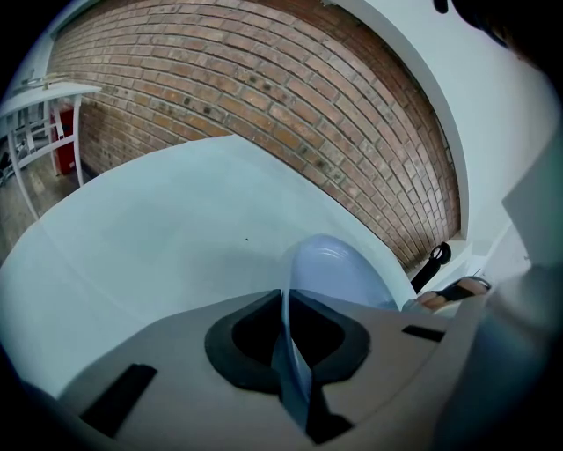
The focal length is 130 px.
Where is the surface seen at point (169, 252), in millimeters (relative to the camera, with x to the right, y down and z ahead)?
(-90, 22, 87)

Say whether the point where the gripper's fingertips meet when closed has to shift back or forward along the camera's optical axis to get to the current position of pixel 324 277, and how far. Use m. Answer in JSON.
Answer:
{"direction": "forward", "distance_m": 0.052}

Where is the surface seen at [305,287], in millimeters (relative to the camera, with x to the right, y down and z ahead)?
(27, 72, 142)

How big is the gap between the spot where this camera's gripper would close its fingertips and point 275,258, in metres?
0.05

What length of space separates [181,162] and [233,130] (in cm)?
36.9

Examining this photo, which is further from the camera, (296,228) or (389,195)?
(389,195)

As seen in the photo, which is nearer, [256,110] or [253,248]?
[253,248]

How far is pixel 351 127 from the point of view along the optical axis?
405 millimetres

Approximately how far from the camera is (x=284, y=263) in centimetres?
15.5

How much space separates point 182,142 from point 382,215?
1043mm

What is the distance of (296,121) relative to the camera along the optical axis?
406mm

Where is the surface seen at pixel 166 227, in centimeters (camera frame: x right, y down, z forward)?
(-10.3, 0.3, 9.7)

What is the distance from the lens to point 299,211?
0.902 ft

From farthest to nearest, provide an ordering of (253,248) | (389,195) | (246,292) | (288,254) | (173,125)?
(389,195) > (173,125) > (288,254) > (253,248) > (246,292)

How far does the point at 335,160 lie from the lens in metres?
0.49

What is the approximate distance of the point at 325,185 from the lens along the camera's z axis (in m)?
0.56

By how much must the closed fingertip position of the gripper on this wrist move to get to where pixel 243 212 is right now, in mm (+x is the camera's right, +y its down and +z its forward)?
(-59, -69, 62)

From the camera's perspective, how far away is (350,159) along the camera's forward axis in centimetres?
48.3

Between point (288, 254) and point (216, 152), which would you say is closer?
point (288, 254)

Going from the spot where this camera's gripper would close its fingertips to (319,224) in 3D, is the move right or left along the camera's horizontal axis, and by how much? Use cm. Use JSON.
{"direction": "right", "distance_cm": 7.8}

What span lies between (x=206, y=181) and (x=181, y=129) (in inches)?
19.63

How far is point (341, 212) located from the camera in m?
0.50

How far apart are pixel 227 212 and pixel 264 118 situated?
1.446 ft

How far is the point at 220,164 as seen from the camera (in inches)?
8.69

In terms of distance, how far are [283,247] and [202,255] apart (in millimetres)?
99

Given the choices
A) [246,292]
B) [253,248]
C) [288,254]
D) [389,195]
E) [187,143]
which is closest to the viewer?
[246,292]

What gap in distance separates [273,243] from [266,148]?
17.30 inches
